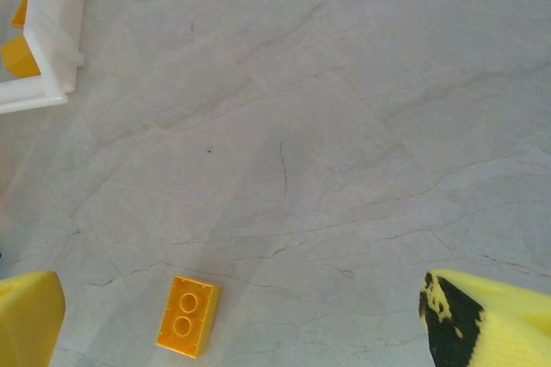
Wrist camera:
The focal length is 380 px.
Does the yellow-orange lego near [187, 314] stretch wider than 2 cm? Yes.
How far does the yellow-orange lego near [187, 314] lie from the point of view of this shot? 26.9 cm.
